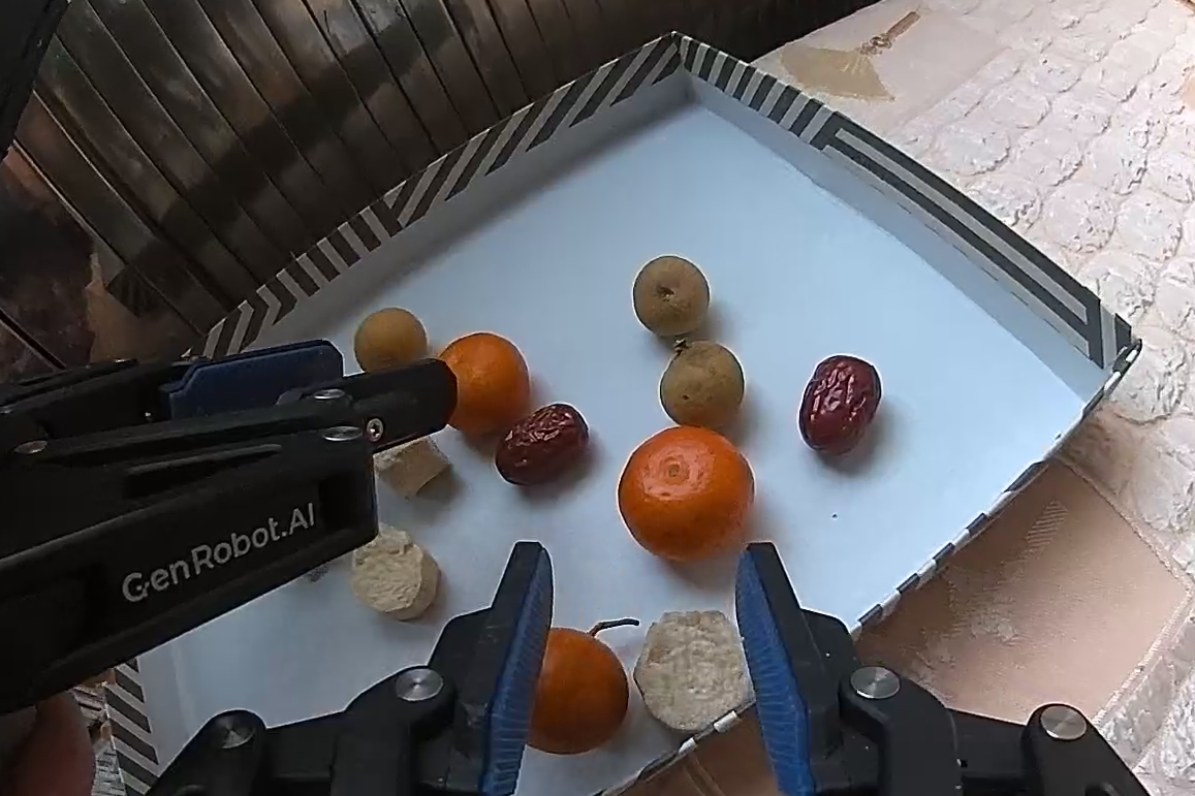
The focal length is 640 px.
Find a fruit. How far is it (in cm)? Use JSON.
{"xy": [688, 486], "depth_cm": 14.9}
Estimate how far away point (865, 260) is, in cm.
20.2
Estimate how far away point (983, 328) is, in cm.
17.8
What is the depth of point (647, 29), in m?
0.371
